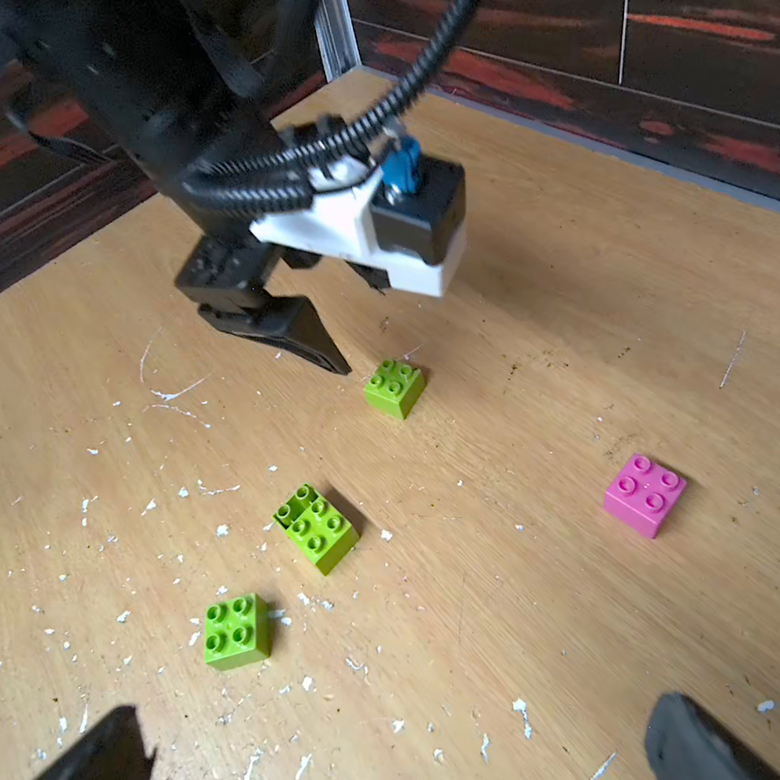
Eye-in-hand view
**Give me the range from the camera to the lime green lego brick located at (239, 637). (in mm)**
about 300 mm

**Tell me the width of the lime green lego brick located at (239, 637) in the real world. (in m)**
about 0.036 m

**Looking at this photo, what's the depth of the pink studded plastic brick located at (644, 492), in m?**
about 0.295 m

